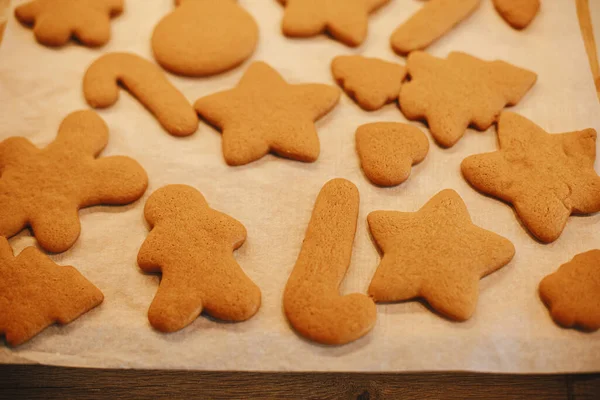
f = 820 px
Query: What's the physical length of the golden brown cookie seen at [329, 271]? Use mm. Just the number.
Result: 85
Query: What's the golden brown cookie seen at [329, 271]'s width? Use mm. Just the number.
Result: 45
